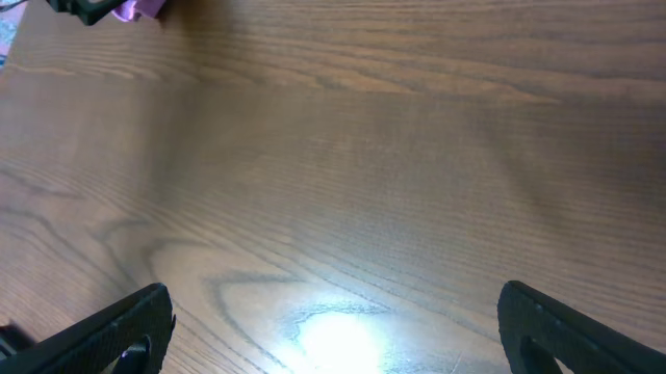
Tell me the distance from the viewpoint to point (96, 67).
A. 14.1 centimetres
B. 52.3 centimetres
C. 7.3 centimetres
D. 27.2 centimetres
B
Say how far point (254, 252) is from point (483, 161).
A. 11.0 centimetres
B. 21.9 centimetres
B
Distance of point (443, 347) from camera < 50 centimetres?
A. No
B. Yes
B
